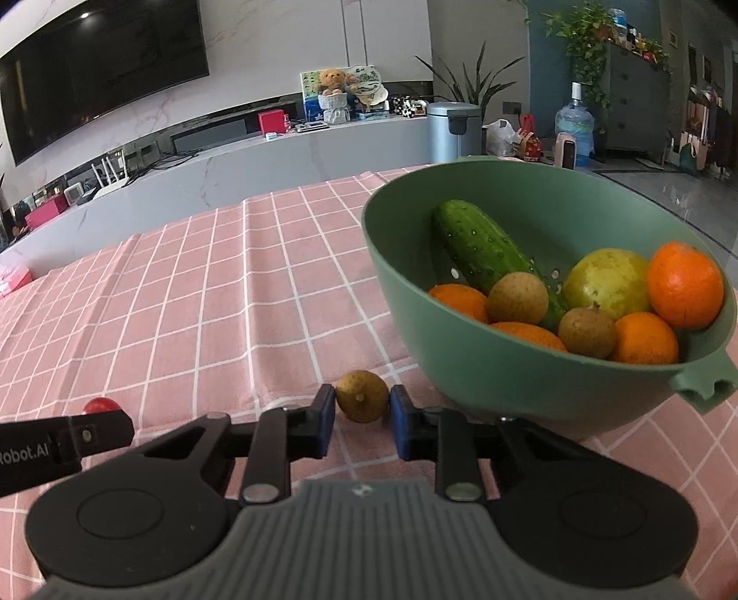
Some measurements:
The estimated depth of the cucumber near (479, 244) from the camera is 175 mm.
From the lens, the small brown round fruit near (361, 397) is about 136 mm away.
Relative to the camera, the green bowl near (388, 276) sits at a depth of 115 mm.
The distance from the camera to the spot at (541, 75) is 1672 mm.
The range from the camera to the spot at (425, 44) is 1431 mm.
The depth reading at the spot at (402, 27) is 1343 mm.
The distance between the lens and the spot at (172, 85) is 1130 mm.
